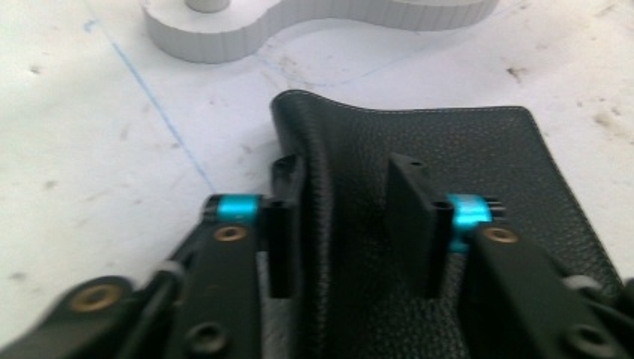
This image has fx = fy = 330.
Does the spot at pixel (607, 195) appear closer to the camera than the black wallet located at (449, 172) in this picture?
no

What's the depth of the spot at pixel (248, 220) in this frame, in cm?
about 7.7 centimeters

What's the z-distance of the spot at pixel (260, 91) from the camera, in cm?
about 14.8 centimeters

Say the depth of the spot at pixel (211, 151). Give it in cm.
about 12.8 centimeters

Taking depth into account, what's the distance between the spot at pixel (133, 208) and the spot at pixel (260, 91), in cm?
about 7.2 centimeters

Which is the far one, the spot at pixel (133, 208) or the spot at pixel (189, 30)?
the spot at pixel (189, 30)

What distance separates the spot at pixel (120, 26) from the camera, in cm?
about 15.8 centimeters

